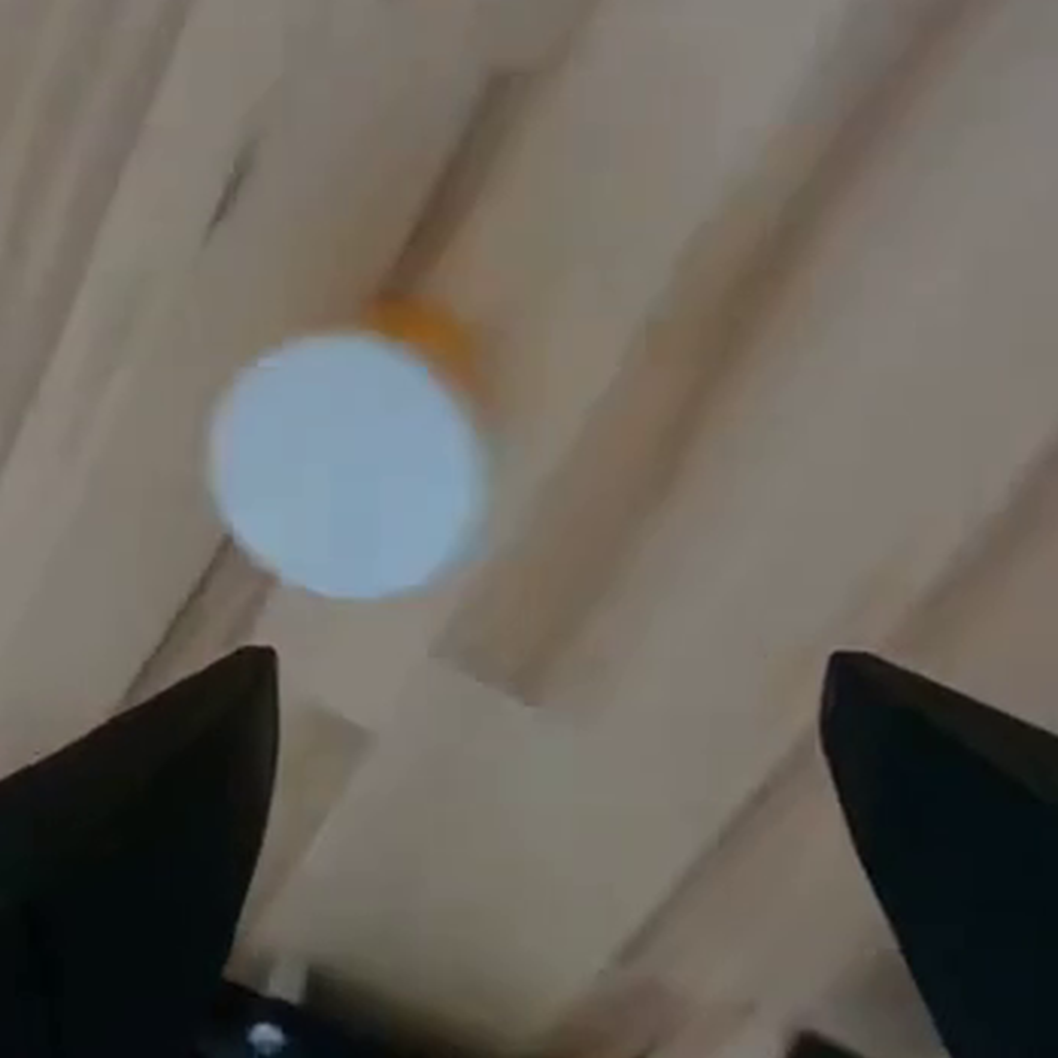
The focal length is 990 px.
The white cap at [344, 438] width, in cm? Something like 4.6 centimetres.
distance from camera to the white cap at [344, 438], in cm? I'd say 16.0 centimetres.
